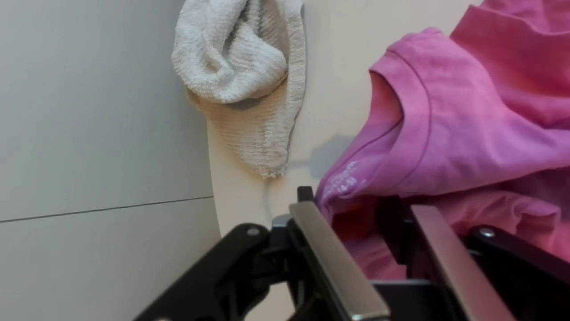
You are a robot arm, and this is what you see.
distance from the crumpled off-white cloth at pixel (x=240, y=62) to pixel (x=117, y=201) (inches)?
About 22.2in.
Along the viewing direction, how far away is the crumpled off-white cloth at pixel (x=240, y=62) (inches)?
About 12.3in.
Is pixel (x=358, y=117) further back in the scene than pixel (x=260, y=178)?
No.
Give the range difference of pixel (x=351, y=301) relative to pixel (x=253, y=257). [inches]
About -1.3in.
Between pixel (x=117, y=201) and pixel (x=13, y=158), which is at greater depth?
Pixel (x=117, y=201).
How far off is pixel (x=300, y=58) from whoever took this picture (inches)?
About 11.7in.
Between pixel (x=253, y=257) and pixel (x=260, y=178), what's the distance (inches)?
About 9.8in.
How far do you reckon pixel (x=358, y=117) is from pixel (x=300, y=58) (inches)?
About 3.2in.
